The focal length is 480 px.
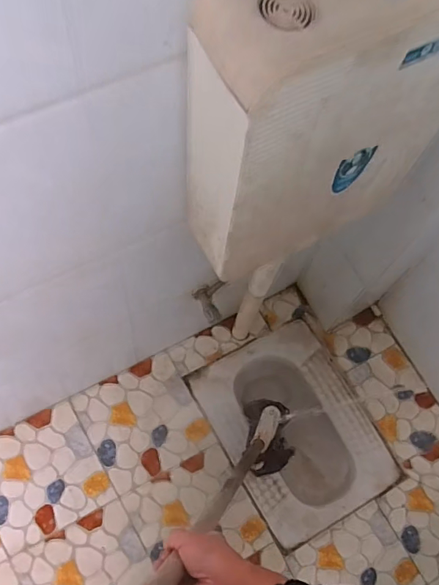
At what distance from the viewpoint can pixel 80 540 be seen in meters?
1.105

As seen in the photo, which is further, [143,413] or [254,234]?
[143,413]

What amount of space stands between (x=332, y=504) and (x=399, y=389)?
38.8cm

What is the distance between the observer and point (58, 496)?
1.164 metres

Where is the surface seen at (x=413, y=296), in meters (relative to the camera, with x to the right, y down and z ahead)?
(0.512, 0.024, 1.302)

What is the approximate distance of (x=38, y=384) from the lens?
1.257m

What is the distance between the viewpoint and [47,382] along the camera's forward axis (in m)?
1.261

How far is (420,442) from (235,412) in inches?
21.34

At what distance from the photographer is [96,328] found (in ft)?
3.595

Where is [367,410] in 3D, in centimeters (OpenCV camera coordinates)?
(42.9, 34.9, 136.0)

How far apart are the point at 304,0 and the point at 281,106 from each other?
0.287ft

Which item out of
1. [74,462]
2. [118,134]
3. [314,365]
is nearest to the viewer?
[118,134]

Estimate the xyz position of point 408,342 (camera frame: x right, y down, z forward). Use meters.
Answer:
(0.543, 0.155, 1.389)

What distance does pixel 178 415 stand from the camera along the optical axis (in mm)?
1297

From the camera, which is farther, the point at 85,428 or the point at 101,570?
the point at 85,428

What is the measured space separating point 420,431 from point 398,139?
92.1 centimetres

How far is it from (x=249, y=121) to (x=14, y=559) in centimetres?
113.2

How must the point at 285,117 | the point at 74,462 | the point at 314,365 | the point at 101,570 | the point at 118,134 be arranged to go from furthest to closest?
the point at 314,365
the point at 74,462
the point at 101,570
the point at 118,134
the point at 285,117

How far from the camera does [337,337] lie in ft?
4.734

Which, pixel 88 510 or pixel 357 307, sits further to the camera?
pixel 357 307

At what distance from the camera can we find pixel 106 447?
122.2 centimetres

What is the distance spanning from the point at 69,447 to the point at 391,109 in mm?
1037

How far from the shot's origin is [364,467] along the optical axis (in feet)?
4.226
